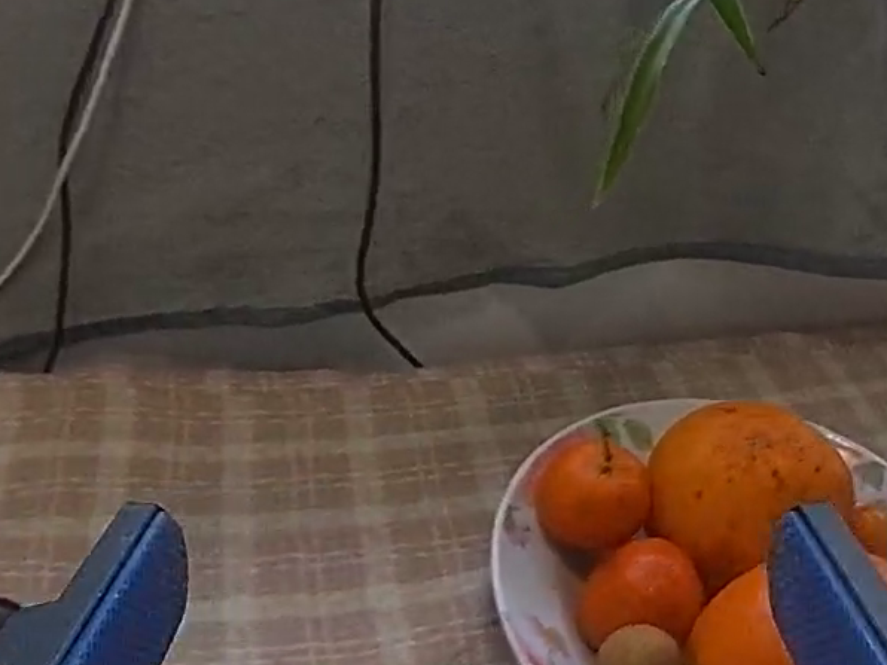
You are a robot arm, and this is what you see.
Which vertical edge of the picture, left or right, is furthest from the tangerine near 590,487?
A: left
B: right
A
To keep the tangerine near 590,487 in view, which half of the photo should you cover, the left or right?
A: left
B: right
A
